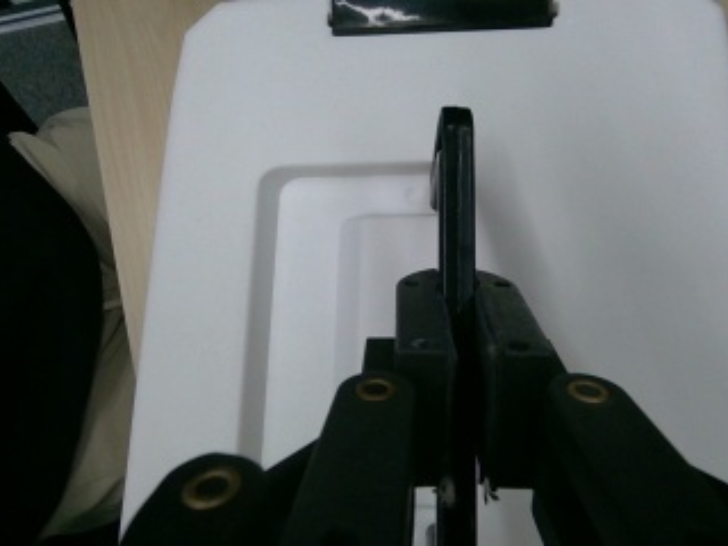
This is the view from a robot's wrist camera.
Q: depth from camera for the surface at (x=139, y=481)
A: 13.0 cm
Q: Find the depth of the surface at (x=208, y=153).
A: 15.8 cm
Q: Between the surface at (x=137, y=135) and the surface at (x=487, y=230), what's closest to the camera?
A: the surface at (x=487, y=230)
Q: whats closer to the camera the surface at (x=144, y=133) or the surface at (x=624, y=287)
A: the surface at (x=624, y=287)
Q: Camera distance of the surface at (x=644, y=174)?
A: 12.4 cm
